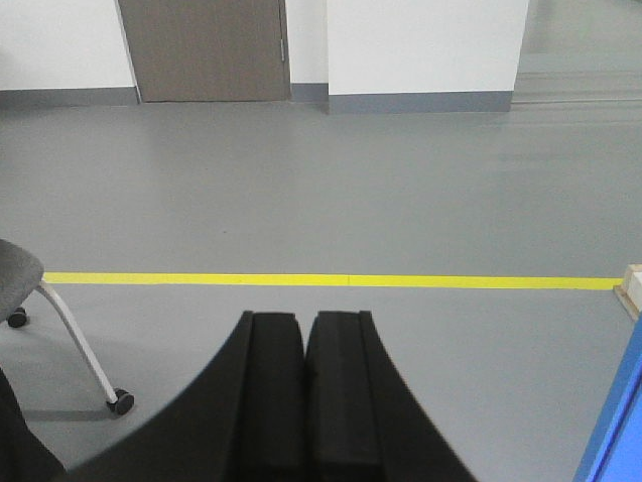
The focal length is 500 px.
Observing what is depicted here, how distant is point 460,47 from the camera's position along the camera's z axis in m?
2.466

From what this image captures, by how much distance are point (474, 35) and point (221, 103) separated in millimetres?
1442

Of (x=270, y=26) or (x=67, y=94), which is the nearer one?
(x=270, y=26)

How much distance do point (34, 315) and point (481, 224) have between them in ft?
4.777

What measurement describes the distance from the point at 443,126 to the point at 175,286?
1596 millimetres

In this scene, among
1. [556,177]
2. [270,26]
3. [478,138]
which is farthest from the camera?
[270,26]

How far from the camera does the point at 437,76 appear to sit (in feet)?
8.366

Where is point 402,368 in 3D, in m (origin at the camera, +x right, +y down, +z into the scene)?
(0.198, 0.310, 1.234)

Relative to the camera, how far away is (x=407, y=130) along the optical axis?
2465mm

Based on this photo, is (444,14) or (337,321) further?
(444,14)

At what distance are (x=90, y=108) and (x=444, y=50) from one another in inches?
81.03

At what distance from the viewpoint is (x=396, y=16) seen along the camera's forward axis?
2.395 metres

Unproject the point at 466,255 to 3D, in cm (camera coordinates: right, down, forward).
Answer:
(46.5, 4.6, 161.3)

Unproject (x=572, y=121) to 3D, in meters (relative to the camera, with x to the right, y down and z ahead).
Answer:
(1.237, -0.589, 2.465)

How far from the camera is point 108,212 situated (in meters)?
1.921

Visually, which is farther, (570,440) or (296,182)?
(296,182)

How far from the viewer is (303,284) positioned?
4.977 feet

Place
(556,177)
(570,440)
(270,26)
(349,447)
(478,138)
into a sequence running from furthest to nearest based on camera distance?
(270,26), (478,138), (556,177), (570,440), (349,447)

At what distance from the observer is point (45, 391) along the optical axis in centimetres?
122.0

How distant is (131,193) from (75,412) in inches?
42.49

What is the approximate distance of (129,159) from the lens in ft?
7.580

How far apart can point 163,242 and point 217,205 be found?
11.33 inches

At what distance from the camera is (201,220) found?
1846 millimetres
